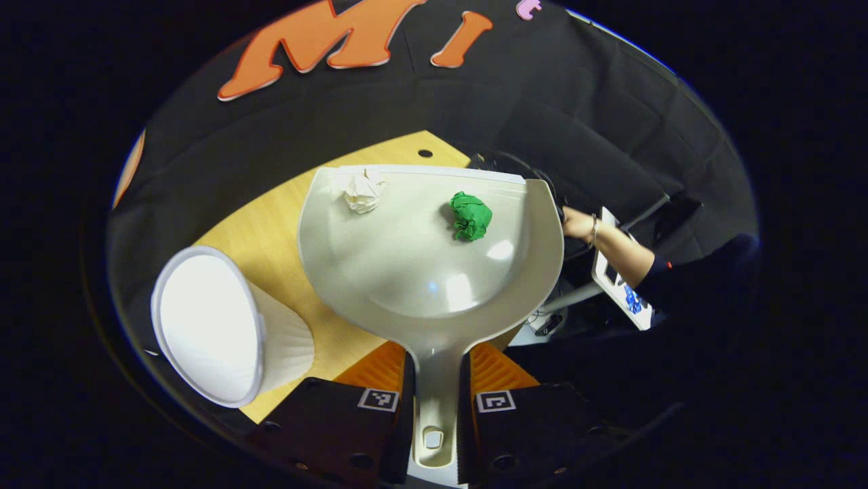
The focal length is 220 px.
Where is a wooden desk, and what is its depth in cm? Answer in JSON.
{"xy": [271, 224], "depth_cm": 46.0}
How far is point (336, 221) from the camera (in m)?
0.163
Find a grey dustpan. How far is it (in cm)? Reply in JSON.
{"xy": [420, 278], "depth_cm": 16.6}
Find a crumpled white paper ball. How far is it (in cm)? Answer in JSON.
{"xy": [363, 191], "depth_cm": 16.2}
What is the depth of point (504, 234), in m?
0.176
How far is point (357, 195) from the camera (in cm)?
16.1
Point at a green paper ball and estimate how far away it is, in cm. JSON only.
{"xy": [470, 215], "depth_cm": 16.4}
